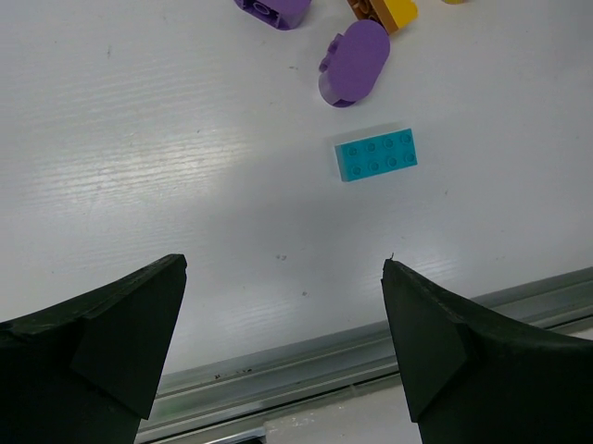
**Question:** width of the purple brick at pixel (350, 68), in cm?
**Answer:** about 4.4 cm

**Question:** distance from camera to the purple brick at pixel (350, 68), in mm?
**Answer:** about 276 mm

